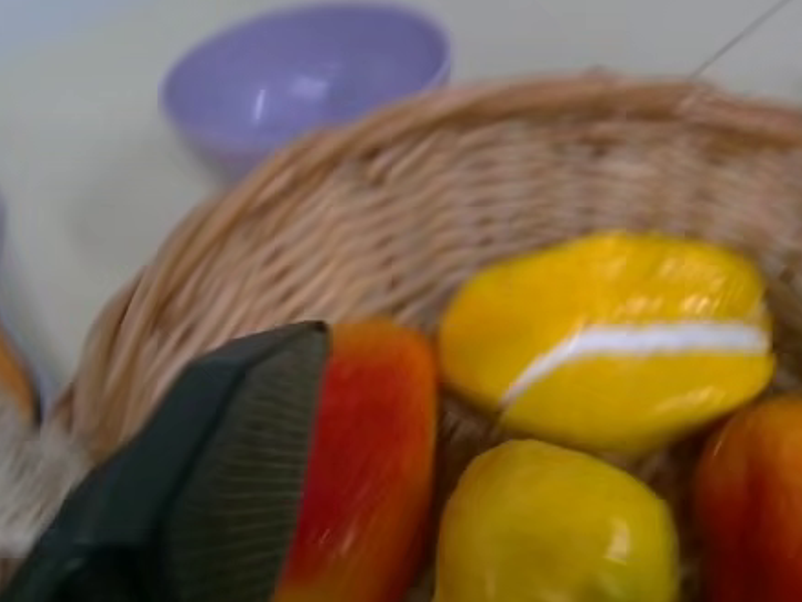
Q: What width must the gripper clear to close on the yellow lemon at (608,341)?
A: 2.3 inches
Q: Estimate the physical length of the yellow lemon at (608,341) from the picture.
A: 3.6 inches
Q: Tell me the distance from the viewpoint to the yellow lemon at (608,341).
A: 7.6 inches
